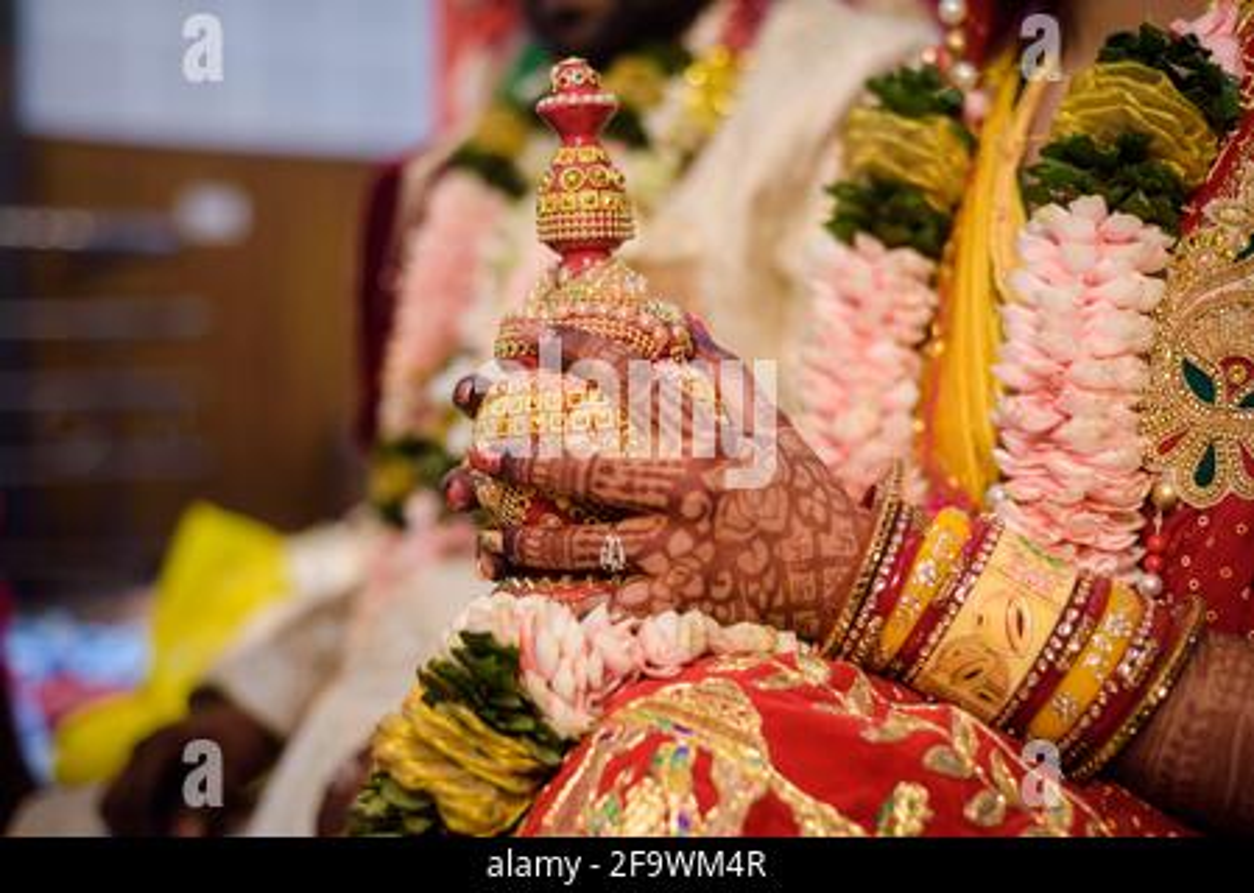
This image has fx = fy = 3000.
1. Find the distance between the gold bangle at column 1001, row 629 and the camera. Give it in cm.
113.3
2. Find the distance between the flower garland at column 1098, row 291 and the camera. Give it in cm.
123.8
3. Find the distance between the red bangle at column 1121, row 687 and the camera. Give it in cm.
112.7
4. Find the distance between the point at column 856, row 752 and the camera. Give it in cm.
107.8
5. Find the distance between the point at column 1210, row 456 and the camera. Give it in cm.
121.0
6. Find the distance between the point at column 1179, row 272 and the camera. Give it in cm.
123.5
